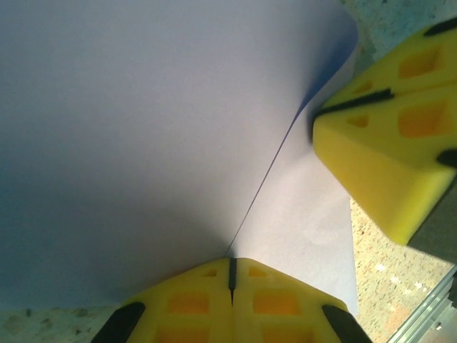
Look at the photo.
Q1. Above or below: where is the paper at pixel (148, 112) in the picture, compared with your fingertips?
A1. above

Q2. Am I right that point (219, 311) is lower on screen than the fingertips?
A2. yes

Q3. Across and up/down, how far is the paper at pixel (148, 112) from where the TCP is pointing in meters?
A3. 0.019 m left, then 0.057 m up

